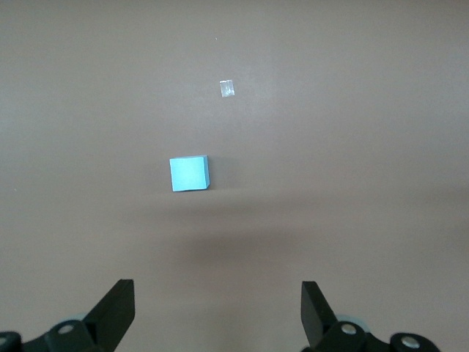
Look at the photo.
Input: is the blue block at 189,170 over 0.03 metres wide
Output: yes
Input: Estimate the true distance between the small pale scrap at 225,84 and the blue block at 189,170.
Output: approx. 0.184 metres
